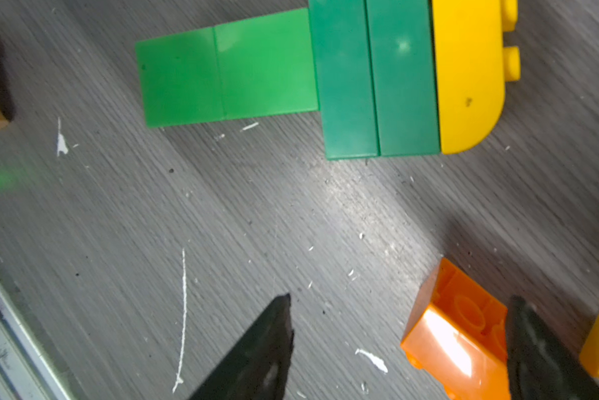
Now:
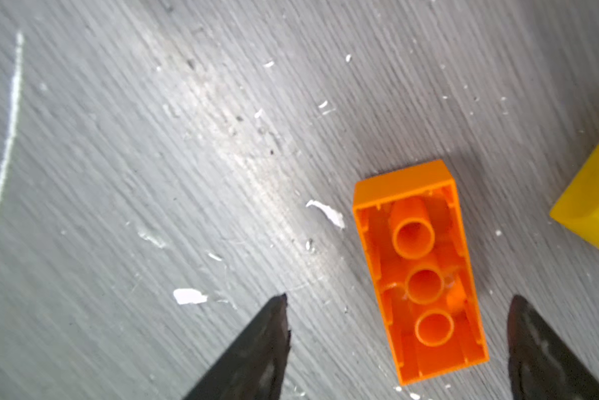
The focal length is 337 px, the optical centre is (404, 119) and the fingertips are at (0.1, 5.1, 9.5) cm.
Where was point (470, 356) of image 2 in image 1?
out of view
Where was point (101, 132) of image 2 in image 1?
[226, 306]
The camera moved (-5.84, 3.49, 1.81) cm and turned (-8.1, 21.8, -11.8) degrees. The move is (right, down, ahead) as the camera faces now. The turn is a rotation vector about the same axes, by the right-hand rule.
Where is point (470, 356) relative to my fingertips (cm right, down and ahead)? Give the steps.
In image 1: out of view, so can't triangulate
Depth ≈ 11.4 cm
Right of the camera ≈ 2.2 cm
Down from the camera ≈ 7.5 cm
Offset = (right, down, depth) - fingertips = (2.2, 7.5, 11.4) - (0.1, 5.1, 9.5) = (2.1, 2.4, 1.9) cm
Would closing now pinch that exact spot? no
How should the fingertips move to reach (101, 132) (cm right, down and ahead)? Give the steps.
In image 1: (226, 306)
Lens distortion: small
Without the rotation = (226, 306) rotated by (8.1, -21.8, 11.8) degrees = (-14, 238)
Disparity in x = -14 - 101 = -115 px
Pixels from centre = -14 - 404 = -418 px
Depth = (focal length · move right - pixels from centre · move ahead) / disparity = (337 · (-5.84) - (-418) · 1.81) / (-115) = (-1968.08 - (-756.58)) / (-115) = -1211.5 / (-115) = 10.5 cm
Right of the camera = (x - centre x) · depth / focal length = (101 - 404) · 10.5 / 337 = -9.4 cm
Down from the camera = (y - centre y) · depth / focal length = (132 - 119) · 10.5 / 337 = 0.4 cm
Offset = (right, down, depth) - fingertips = (-9.4, 0.4, 10.5) - (0.1, 5.1, 9.5) = (-9.5, -4.7, 1.0) cm
Would closing now pinch that exact spot? no
